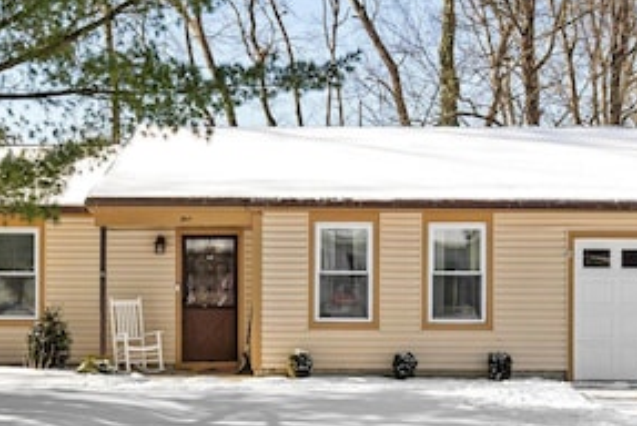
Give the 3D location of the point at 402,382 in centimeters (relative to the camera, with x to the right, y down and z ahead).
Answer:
(118, 237, 1515)

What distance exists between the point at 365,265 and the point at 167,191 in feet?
10.1

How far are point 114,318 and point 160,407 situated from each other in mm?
5310

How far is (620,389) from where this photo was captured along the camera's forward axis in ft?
49.5

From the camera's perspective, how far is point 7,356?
17556mm

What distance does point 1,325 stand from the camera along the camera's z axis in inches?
693

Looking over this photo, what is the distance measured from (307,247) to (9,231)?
5.08 meters

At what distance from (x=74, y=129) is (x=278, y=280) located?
490 centimetres

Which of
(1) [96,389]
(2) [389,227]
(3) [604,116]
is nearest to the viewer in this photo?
(1) [96,389]

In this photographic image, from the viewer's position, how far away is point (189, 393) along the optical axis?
44.8ft

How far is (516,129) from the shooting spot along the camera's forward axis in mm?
20160

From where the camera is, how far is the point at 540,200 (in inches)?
611

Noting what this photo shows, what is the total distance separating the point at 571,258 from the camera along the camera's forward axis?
52.5ft

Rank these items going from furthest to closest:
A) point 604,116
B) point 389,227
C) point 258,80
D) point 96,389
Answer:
point 604,116
point 389,227
point 96,389
point 258,80

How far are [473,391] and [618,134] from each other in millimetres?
7938

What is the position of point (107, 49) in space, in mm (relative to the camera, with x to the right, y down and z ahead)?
(-2122, -1641, 11097)

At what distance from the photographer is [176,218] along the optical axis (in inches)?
649

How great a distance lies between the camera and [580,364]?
629 inches

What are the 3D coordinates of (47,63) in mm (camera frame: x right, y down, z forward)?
(-2712, -1499, 11055)

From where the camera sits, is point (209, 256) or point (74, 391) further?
point (209, 256)

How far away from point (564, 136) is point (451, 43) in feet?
30.1

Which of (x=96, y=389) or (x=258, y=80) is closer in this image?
(x=258, y=80)

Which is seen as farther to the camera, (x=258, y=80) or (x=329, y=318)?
(x=329, y=318)
